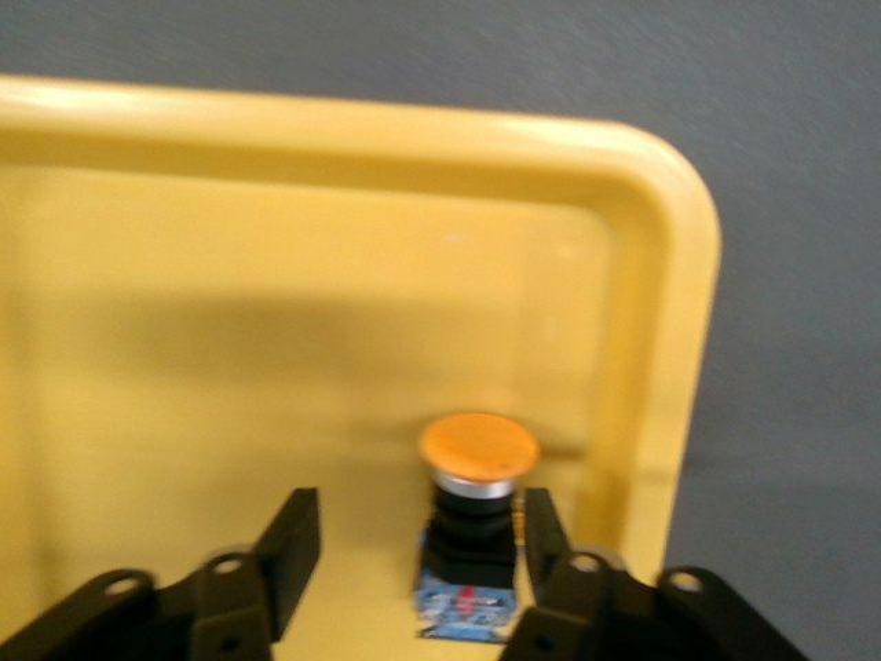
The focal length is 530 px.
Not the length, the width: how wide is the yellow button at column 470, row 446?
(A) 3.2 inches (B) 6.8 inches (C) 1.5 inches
C
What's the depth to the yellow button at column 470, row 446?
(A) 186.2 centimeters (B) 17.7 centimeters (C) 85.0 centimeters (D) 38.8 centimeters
B
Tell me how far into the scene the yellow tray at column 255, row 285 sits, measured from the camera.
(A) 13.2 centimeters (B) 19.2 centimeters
B
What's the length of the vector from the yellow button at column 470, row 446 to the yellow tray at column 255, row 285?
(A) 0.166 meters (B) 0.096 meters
B
